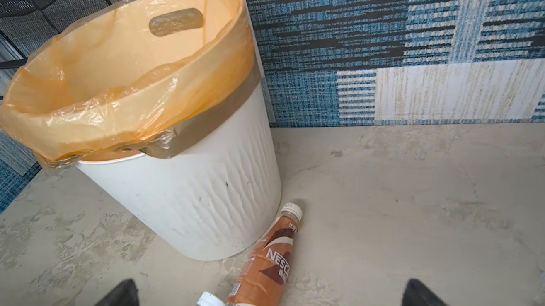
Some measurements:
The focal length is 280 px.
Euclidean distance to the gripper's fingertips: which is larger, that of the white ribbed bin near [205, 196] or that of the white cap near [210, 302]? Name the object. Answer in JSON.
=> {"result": "white cap"}
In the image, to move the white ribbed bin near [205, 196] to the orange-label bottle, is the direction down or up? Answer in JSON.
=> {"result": "down"}
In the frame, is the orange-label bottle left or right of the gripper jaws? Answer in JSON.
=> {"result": "left"}
